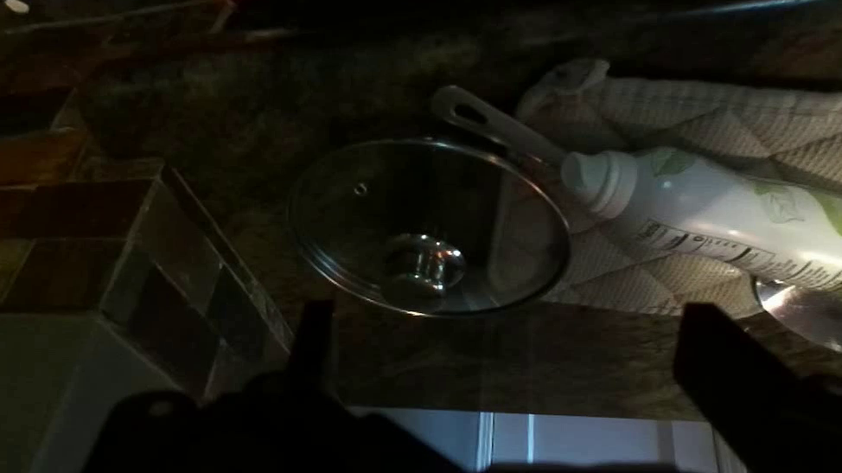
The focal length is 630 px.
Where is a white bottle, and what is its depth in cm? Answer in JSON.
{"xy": [800, 235], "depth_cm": 32.0}
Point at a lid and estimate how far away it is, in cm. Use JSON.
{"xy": [428, 229], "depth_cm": 43.0}
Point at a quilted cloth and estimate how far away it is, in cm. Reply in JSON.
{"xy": [835, 143], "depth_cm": 31.5}
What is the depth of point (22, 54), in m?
0.537
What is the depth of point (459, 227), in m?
0.424
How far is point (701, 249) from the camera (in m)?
0.327
